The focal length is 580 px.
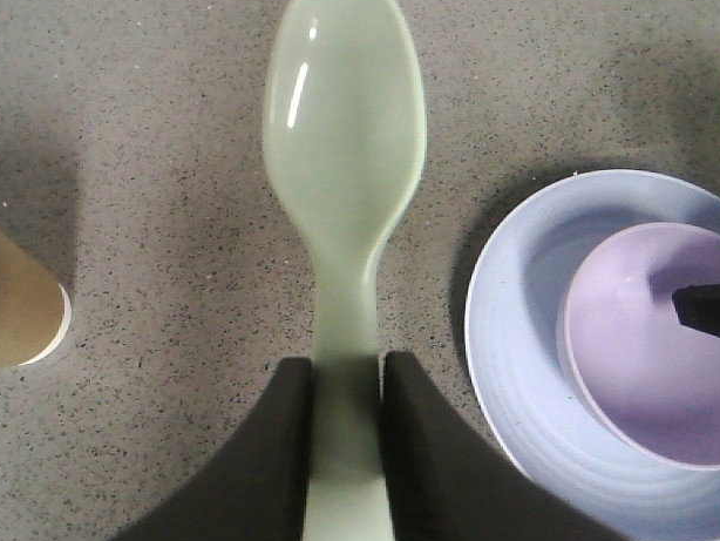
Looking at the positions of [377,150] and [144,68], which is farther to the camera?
[144,68]

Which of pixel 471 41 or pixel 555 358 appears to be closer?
pixel 555 358

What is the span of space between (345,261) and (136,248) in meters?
0.288

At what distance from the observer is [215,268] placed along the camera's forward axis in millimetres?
373

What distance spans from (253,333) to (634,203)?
0.862ft

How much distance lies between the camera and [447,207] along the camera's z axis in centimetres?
39.5

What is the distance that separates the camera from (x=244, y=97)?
0.406 metres

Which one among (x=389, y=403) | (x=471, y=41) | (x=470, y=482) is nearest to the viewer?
(x=470, y=482)

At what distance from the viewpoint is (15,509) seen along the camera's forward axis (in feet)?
1.075

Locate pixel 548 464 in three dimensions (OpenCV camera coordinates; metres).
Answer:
(0.108, 0.111, 0.344)

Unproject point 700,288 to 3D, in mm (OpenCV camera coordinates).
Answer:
(192, 10, 337)

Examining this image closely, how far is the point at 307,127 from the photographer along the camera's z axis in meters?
0.129

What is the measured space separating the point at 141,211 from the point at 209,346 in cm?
10.2

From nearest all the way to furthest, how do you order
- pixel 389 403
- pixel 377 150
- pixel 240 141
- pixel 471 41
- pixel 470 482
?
pixel 470 482
pixel 389 403
pixel 377 150
pixel 240 141
pixel 471 41

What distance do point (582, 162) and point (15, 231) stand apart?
1.261 ft

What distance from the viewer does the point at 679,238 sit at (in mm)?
346

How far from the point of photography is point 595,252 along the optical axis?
1.090 feet

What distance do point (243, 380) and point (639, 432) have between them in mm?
230

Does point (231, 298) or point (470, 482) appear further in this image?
point (231, 298)

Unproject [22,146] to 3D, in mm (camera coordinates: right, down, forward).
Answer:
(-226, -84, 384)

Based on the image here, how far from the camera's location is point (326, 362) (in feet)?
0.371

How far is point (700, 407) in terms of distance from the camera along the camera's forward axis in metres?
0.354

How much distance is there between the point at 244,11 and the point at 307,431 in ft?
1.312
